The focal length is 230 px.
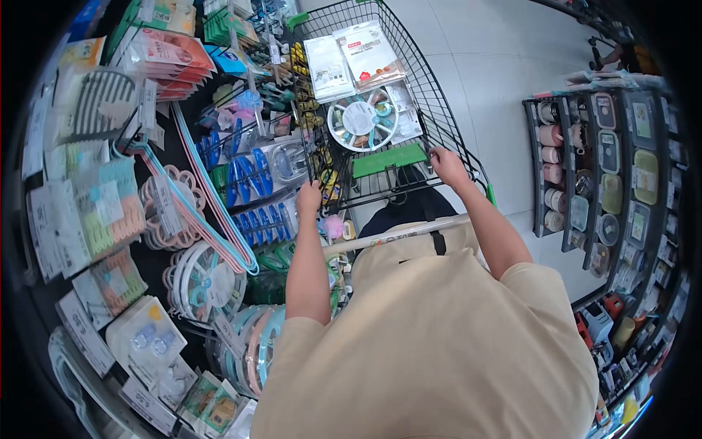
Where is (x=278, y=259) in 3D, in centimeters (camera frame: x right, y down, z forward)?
(-28.7, 13.2, 83.0)

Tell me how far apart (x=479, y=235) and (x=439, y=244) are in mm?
91

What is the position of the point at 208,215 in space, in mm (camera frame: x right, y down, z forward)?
(-460, -31, 612)

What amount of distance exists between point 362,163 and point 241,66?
0.588 m

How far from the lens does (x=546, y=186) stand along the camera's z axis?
3.805ft

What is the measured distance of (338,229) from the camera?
1.208 m

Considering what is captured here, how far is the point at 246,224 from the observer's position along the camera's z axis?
30.71 inches

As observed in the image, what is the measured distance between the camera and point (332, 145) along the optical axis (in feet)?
3.335

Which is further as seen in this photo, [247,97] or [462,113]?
[462,113]

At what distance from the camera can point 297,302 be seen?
39.4 centimetres

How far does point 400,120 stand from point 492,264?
2.315ft

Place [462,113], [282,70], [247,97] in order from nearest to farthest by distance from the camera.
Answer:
1. [247,97]
2. [282,70]
3. [462,113]

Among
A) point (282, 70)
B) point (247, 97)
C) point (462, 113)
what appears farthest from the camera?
point (462, 113)

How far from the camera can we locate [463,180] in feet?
1.596

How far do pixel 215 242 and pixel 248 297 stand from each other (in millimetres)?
512

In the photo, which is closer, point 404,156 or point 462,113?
point 404,156

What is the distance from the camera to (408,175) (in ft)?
4.323

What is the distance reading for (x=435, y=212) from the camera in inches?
23.22

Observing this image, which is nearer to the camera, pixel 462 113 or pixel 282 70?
pixel 282 70

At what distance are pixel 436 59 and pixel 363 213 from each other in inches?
47.22

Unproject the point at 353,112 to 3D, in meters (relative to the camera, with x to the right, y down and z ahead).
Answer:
(0.003, -0.461, 0.838)

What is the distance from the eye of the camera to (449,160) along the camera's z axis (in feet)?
1.676

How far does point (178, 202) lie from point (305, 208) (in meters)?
0.359
